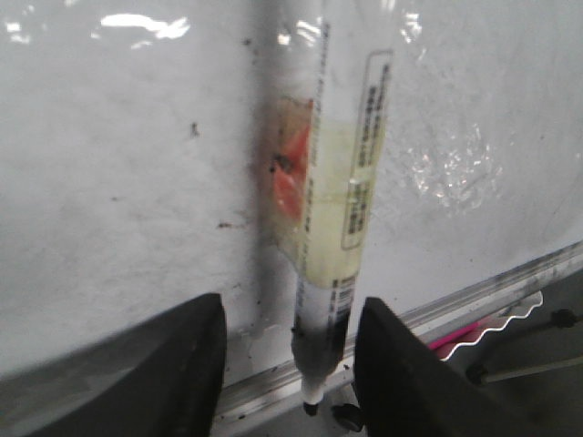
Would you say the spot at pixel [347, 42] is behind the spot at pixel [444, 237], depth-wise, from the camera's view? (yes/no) No
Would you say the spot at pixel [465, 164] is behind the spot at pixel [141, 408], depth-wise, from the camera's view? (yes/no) Yes
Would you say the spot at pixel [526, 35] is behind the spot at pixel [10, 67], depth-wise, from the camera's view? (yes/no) Yes
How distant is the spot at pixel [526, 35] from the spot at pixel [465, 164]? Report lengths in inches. 1.9 inches
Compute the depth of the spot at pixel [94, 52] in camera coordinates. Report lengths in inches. 3.3 inches
